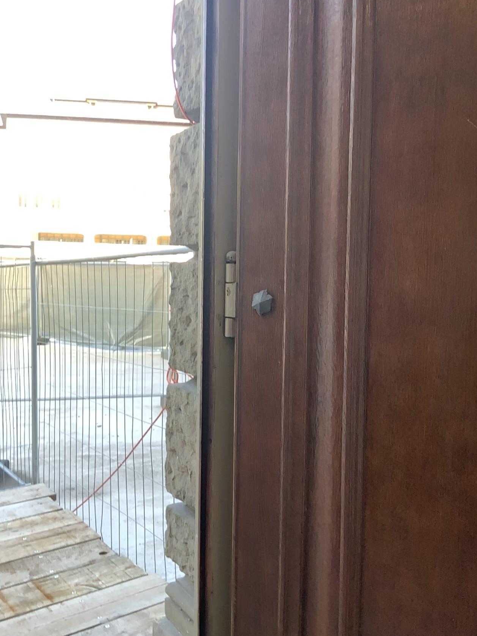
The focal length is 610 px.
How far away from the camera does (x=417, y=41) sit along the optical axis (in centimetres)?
132

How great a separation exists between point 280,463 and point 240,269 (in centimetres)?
51

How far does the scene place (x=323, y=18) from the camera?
141 centimetres

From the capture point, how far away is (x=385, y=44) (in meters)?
1.36

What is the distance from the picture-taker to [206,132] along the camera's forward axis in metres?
1.66

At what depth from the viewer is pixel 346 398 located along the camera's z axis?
4.71 ft

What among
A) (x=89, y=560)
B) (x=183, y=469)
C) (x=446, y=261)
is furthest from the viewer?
(x=89, y=560)

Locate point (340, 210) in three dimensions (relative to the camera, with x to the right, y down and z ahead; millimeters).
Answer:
(240, -254, 1420)

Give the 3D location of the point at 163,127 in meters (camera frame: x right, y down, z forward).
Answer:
(-0.30, -0.77, 2.45)

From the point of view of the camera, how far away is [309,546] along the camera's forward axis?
1511 mm

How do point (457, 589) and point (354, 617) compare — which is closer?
point (457, 589)

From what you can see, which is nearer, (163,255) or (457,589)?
(457,589)

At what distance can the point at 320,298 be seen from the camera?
4.80ft

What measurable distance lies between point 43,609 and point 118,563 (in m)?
0.51

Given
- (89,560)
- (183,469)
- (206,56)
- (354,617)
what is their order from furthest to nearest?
1. (89,560)
2. (183,469)
3. (206,56)
4. (354,617)

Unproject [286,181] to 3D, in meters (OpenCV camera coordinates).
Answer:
(0.12, -0.34, 1.50)

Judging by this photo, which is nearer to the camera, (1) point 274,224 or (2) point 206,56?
(1) point 274,224

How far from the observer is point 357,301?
4.66 feet

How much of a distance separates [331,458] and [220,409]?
1.17 feet

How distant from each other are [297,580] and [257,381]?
0.50m

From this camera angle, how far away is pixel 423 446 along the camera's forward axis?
137cm

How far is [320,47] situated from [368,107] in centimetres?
19

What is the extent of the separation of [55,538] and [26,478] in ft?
3.76
